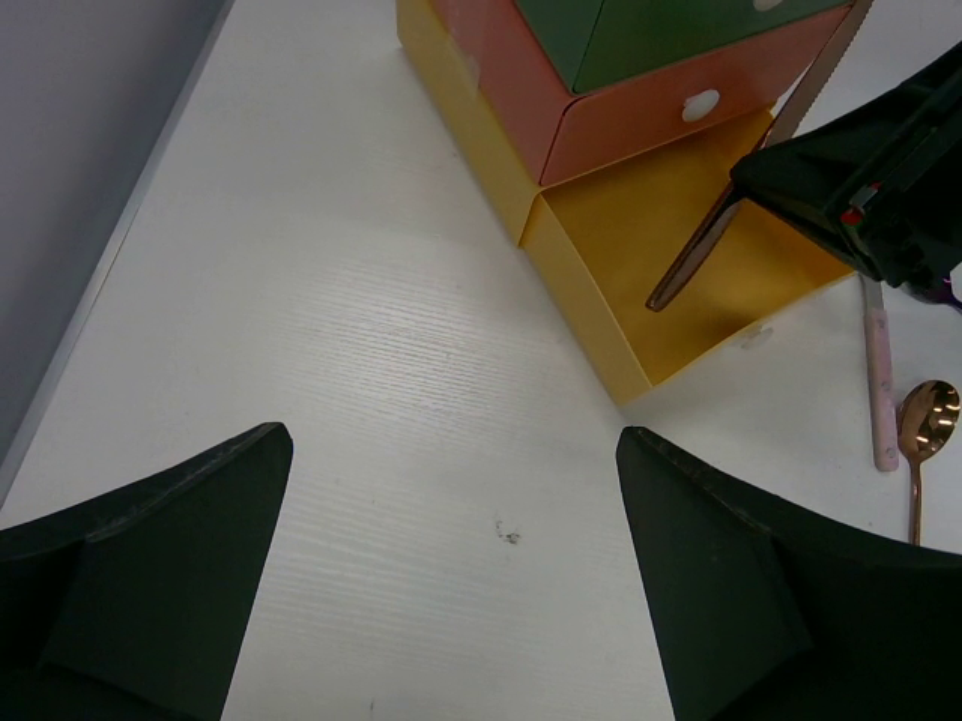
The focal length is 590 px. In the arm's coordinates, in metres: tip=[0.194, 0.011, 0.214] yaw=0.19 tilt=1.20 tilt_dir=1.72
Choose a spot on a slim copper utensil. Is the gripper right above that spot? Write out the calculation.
Slim copper utensil: pixel (929, 409)
Spot straight below the gripper: (426, 509)
Error right in the image ≈ 0.322 m
Error up in the image ≈ 0.064 m
Image right, in the arm's axes = (cos(yaw), sin(yaw)) = (cos(0.19), sin(0.19)) = (0.982, 0.189)
Image up, in the arm's axes = (-sin(yaw), cos(yaw)) = (-0.189, 0.982)
Move = error right * image right + error up * image up = 0.322 * (0.982, 0.189) + 0.064 * (-0.189, 0.982) = (0.304, 0.124) m
New position = tip + move = (0.194, 0.011) + (0.304, 0.124) = (0.498, 0.135) m
Length of the move = sqrt(0.304^2 + 0.124^2) = 0.328 m
Lined up (within 0.02 m)? 0.328 >= 0.02, so no
